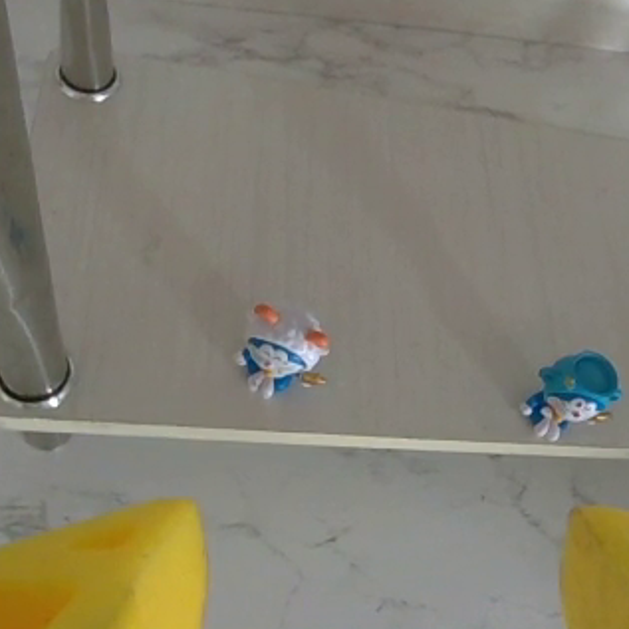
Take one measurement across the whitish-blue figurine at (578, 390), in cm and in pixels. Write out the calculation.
Real size ~ 4.7 cm
Edges: (522, 413), (616, 375)
Size in the image = sqrt((616 - 522)**2 + (413 - 375)**2) = 101 px
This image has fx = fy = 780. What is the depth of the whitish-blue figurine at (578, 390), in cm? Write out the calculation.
Depth = focal length * real size / size in the image = 780 * 4.7 / 101 = 36.3 cm
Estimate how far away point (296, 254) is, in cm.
37.2
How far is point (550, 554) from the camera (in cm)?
40.7
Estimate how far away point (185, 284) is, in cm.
34.9
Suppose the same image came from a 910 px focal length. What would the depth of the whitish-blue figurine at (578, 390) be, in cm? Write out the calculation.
Depth = focal length * real size / size in the image = 910 * 4.7 / 101 = 42.3 cm
